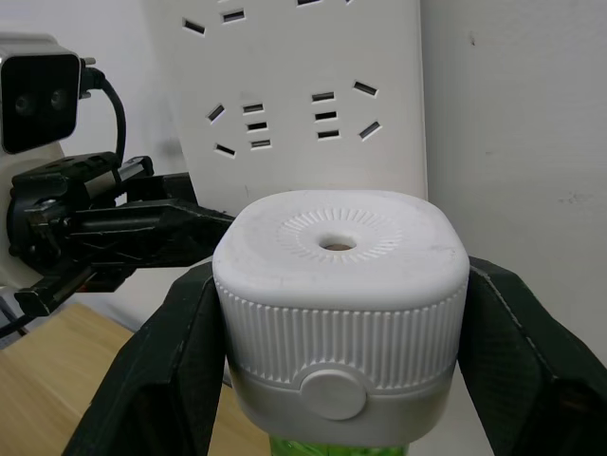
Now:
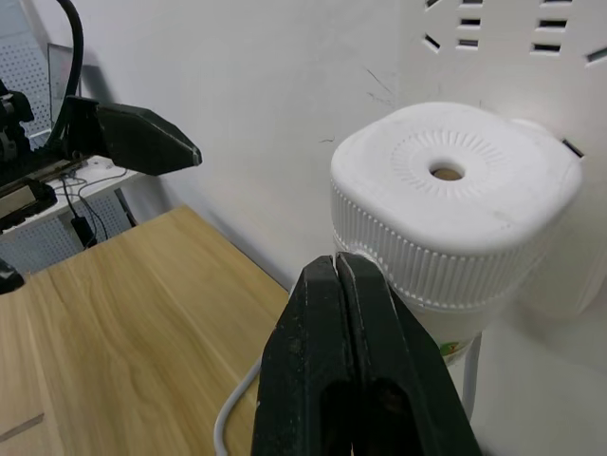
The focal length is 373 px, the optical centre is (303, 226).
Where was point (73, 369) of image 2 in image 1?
out of view
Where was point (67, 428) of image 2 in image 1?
out of view
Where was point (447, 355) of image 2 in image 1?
on the gripper
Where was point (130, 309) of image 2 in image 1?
[22, 436]
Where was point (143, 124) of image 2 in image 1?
moved
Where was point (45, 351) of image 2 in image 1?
out of view
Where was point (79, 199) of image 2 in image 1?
out of view
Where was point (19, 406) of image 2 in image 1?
out of view
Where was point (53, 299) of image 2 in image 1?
out of view
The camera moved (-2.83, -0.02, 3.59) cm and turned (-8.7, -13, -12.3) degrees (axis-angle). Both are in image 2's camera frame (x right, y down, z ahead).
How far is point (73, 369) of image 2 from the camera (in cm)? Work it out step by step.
Same point in image 1: out of view, so can't triangulate
Depth by eye ≈ 39.7 cm
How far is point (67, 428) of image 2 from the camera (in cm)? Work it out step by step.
Same point in image 1: out of view, so can't triangulate
Depth by eye ≈ 33.9 cm
